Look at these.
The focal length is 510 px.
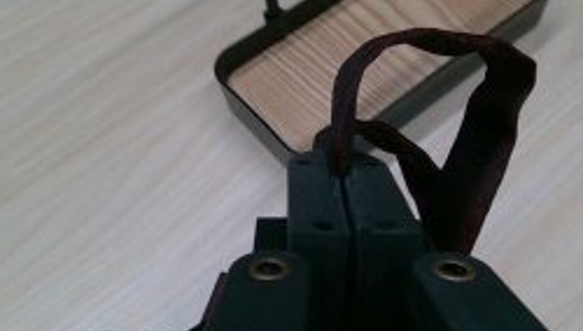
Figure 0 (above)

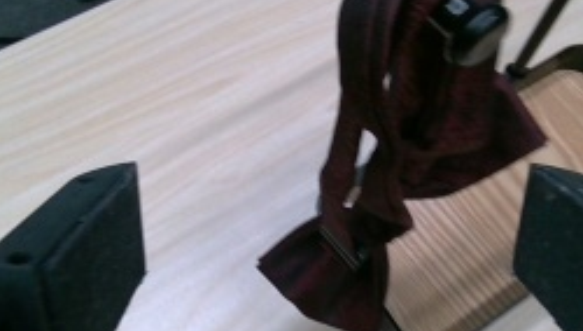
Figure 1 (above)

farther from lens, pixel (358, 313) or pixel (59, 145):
Pixel (59, 145)
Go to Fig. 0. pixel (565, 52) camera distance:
30.9 centimetres
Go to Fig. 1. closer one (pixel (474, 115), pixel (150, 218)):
Pixel (474, 115)
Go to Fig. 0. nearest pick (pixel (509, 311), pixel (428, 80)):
Pixel (509, 311)
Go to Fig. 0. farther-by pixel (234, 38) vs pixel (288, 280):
27.9 centimetres
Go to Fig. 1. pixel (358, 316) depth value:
20.5 centimetres
